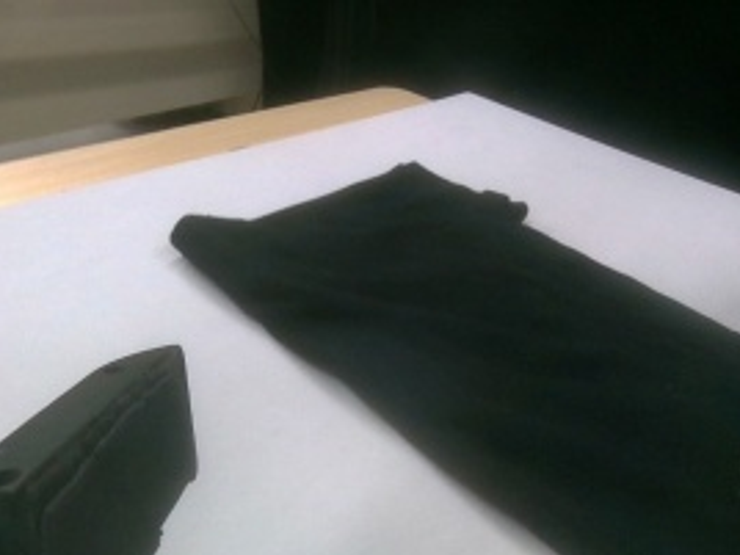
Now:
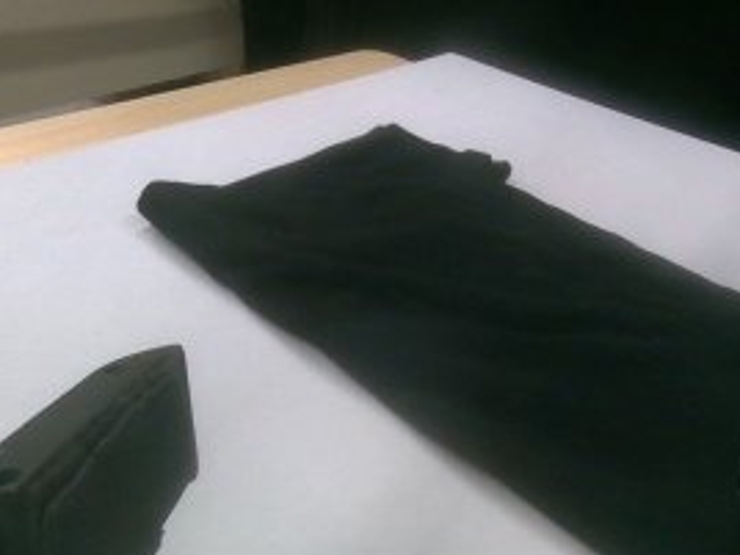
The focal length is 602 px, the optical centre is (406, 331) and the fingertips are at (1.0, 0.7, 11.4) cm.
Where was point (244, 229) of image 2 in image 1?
[272, 264]
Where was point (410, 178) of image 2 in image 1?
[430, 216]
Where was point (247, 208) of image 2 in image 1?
[274, 243]
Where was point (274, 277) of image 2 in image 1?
[301, 311]
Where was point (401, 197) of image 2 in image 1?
[422, 235]
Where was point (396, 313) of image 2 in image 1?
[417, 349]
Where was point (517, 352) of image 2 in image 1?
[532, 388]
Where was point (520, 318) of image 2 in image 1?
[536, 357]
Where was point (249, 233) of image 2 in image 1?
[277, 267]
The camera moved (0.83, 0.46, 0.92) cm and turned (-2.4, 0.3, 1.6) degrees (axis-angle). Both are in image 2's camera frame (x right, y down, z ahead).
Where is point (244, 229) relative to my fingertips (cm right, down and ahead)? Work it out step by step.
Match in image 1: (272, 264)
Lens distortion: small
Without the rotation = (272, 264) rotated by (2.4, -0.3, -1.6) degrees = (266, 242)
Disparity in x = 266 - 244 = 22 px
Pixels from centre = 266 - 406 = -140 px
Depth = (focal length * move right - pixels from centre * move ahead) / disparity = (602 * 0.83 - (-140) * 0.92) / 22 = (499.66 - (-128.8)) / 22 = 628.46 / 22 = 28.6 cm
Right of the camera = (x - centre x) * depth / focal length = (244 - 406) * 28.6 / 602 = -7.7 cm
Down from the camera = (y - centre y) * depth / focal length = (229 - 331) * 28.6 / 602 = -4.8 cm
Offset = (right, down, depth) - fingertips = (-7.7, -4.8, 28.6) - (1.0, 0.7, 11.4) = (-8.7, -5.5, 17.2) cm
Would closing now pinch that exact spot? no
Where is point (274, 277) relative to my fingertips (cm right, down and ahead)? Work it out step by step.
Match in image 1: (301, 311)
Lens distortion: small
Without the rotation = (301, 311) rotated by (2.4, -0.3, -1.6) degrees = (297, 289)
Disparity in x = 297 - 274 = 23 px
Pixels from centre = 297 - 406 = -109 px
Depth = (focal length * move right - pixels from centre * move ahead) / disparity = (602 * 0.83 - (-109) * 0.92) / 23 = (499.66 - (-100.28)) / 23 = 599.94 / 23 = 26.1 cm
Right of the camera = (x - centre x) * depth / focal length = (274 - 406) * 26.1 / 602 = -5.7 cm
Down from the camera = (y - centre y) * depth / focal length = (277 - 331) * 26.1 / 602 = -2.3 cm
Offset = (right, down, depth) - fingertips = (-5.7, -2.3, 26.1) - (1.0, 0.7, 11.4) = (-6.7, -3.0, 14.7) cm
Would closing now pinch that exact spot? no
